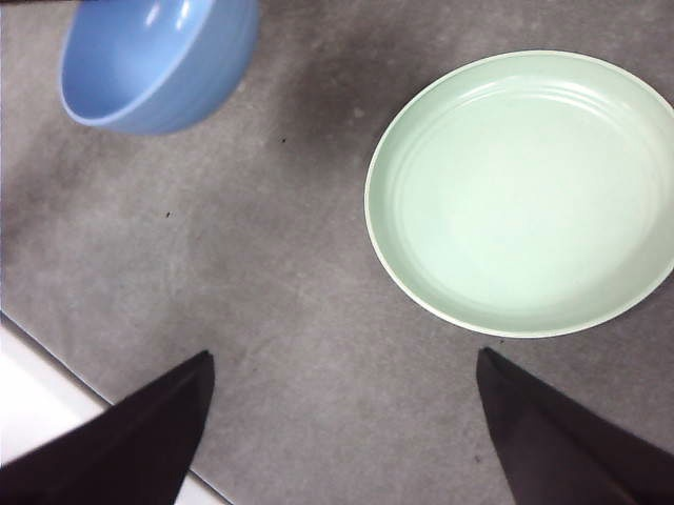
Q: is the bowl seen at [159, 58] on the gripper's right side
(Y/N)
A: N
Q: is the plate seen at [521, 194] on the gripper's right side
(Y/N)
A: Y
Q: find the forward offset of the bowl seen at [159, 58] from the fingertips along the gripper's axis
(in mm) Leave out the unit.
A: 228
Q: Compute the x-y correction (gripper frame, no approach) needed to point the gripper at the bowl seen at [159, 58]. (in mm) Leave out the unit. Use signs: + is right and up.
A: -120, 77
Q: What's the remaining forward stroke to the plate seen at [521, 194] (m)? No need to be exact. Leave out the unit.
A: 0.21
